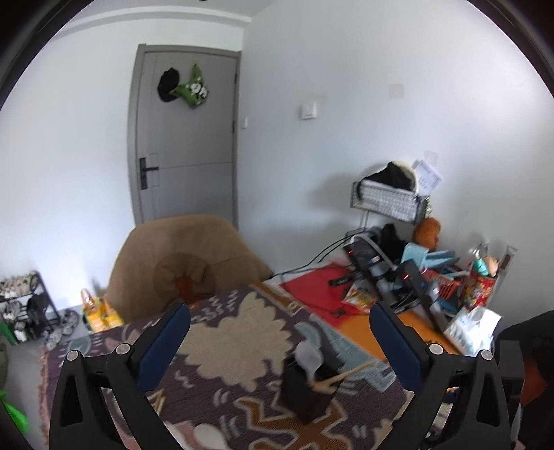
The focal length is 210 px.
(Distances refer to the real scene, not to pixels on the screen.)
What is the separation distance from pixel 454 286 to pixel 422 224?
0.775 feet

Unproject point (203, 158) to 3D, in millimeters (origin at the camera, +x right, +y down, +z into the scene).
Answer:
(-587, -643, 1512)

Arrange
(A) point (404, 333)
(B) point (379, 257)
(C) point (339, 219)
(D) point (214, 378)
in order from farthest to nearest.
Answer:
1. (C) point (339, 219)
2. (B) point (379, 257)
3. (D) point (214, 378)
4. (A) point (404, 333)

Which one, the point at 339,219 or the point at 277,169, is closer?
the point at 339,219

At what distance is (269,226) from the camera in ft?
4.863

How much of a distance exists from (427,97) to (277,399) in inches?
38.15

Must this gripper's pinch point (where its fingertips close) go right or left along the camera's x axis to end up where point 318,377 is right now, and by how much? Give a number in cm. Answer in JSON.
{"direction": "right", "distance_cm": 5.4}

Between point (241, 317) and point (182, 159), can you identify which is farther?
point (182, 159)

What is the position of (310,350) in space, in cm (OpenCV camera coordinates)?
(3.9, 13.2, 23.2)

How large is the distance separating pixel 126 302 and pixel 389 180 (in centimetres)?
92.0

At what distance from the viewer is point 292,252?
4.403ft

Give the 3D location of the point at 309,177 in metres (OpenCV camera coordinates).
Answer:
(0.162, -0.331, 1.080)

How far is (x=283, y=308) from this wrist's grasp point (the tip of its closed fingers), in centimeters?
41.0

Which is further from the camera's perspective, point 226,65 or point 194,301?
point 226,65

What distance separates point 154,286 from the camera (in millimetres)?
605

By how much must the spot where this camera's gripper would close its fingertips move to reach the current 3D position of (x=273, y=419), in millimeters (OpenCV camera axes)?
(-8, 250, 120)

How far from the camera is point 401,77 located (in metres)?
0.533

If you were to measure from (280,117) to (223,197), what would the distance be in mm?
856

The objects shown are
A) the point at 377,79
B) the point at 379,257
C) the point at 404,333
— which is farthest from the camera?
the point at 377,79

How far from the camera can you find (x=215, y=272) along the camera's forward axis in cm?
66.5

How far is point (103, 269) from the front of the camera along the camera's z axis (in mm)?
1248

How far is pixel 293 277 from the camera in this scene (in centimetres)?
65.8

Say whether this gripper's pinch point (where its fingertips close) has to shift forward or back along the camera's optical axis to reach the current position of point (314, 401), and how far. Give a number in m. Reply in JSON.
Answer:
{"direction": "forward", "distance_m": 0.072}

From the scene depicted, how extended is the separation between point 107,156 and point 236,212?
3.928 ft

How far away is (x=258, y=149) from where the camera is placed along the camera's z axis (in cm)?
139.2

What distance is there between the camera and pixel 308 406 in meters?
0.217

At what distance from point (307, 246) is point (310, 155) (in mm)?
509
